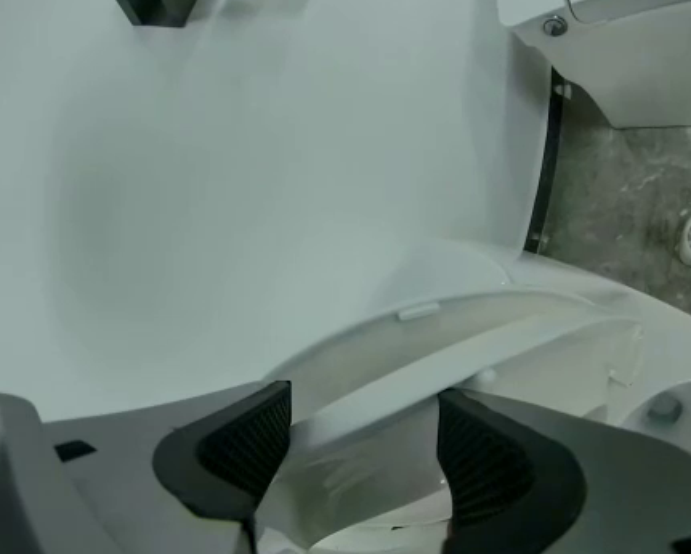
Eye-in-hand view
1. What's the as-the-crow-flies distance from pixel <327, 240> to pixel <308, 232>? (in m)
Just about 0.038 metres.
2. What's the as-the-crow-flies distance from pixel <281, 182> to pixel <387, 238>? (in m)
Just about 0.225 metres.
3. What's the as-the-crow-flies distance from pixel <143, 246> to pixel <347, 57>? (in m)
Just about 0.473 metres.
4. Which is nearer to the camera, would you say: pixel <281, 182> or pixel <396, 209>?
pixel <281, 182>
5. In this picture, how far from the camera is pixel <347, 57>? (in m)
The depth is 0.339 metres.
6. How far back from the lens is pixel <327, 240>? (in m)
That's 0.434 metres.
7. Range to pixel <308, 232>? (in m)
Roughly 0.419 metres from the viewpoint.
